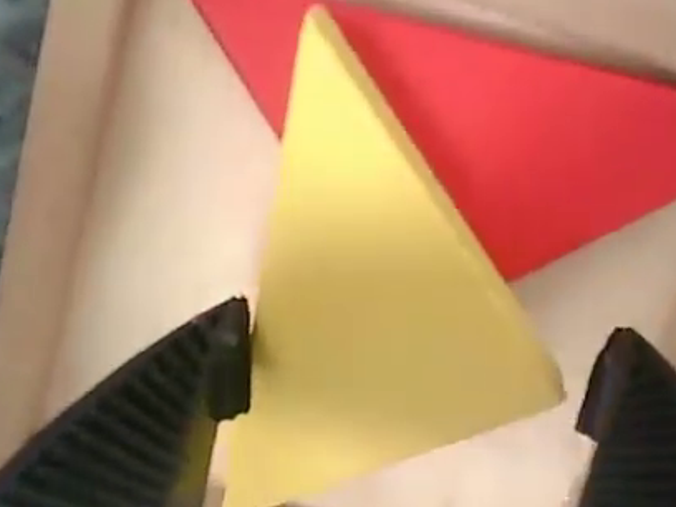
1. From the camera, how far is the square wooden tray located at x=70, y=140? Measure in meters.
0.12
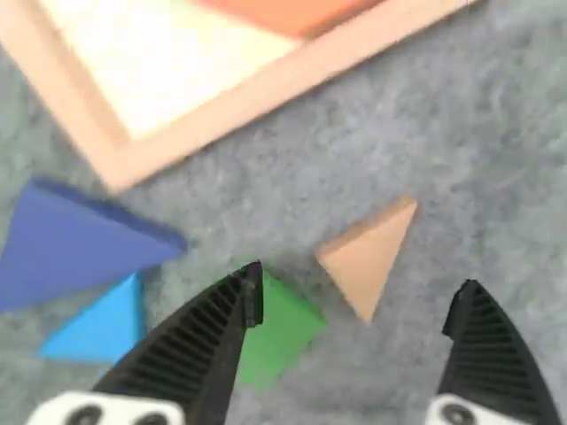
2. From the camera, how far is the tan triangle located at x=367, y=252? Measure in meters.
0.14
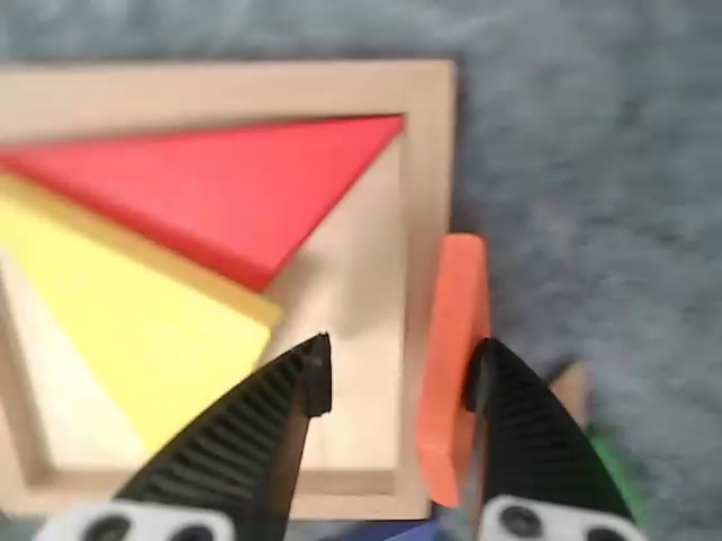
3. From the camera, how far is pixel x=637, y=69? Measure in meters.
0.11
